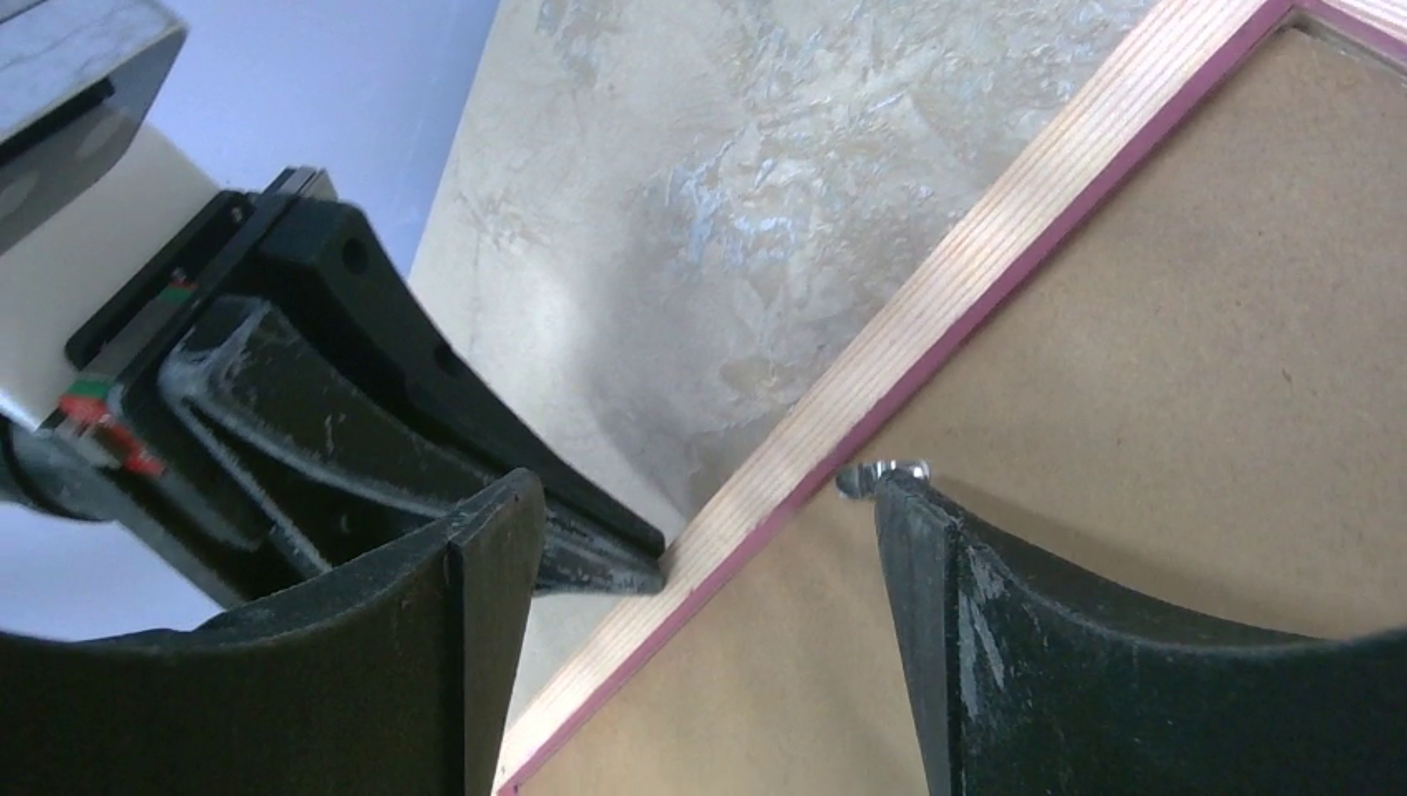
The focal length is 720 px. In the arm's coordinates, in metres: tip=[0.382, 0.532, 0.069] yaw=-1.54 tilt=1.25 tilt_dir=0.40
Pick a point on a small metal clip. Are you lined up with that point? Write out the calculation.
Small metal clip: at (856, 480)
Going straight down, the gripper lands at: (826, 493)
Error right in the picture ≈ 0.009 m
Error up in the picture ≈ 0.003 m
Picture right, in the arm's axes = (cos(yaw), sin(yaw)) = (cos(-1.54), sin(-1.54)) = (0.031, -1.000)
Picture up, in the arm's axes = (-sin(yaw), cos(yaw)) = (1.000, 0.031)
Move = error right * picture right + error up * picture up = 0.009 * (0.031, -1.000) + 0.003 * (1.000, 0.031) = (0.003, -0.009) m
Goal = tip + move = (0.382, 0.532) + (0.003, -0.009) = (0.385, 0.523) m
Length of the move = sqrt(0.003^2 + (-0.009)^2) = 0.009 m
Lined up (within 0.02 m)? 0.009 < 0.02, so yes
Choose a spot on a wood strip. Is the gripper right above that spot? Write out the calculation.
Wood strip: at (1193, 37)
Going straight down, the gripper lands at: (826, 493)
Error right in the picture ≈ 0.087 m
Error up in the picture ≈ 0.074 m
Picture right, in the arm's axes = (cos(yaw), sin(yaw)) = (cos(-1.54), sin(-1.54)) = (0.031, -1.000)
Picture up, in the arm's axes = (-sin(yaw), cos(yaw)) = (1.000, 0.031)
Move = error right * picture right + error up * picture up = 0.087 * (0.031, -1.000) + 0.074 * (1.000, 0.031) = (0.077, -0.085) m
Goal = tip + move = (0.382, 0.532) + (0.077, -0.085) = (0.459, 0.447) m
Length of the move = sqrt(0.077^2 + (-0.085)^2) = 0.115 m
Lined up (within 0.02 m)? 0.115 >= 0.02, so no
